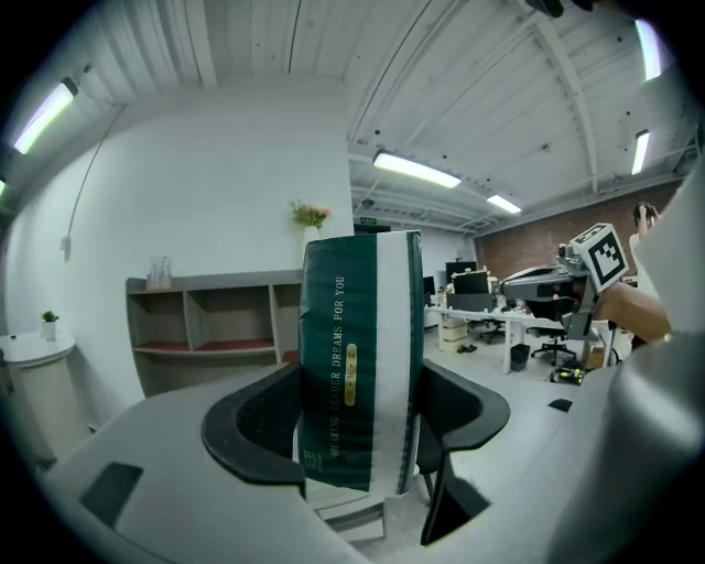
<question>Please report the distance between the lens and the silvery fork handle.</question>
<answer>I can't find the silvery fork handle in this picture.</answer>
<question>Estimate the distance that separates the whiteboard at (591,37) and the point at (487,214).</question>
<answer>I can't answer that: there isn't a whiteboard in the photo.</answer>
<question>Order the point at (312,413) and the point at (250,346) by distance to the camera: which is closest?</question>
<answer>The point at (312,413).</answer>
<question>Where along the depth axis is the pack, counting from the camera?</question>
<answer>Approx. 3.4 inches.</answer>
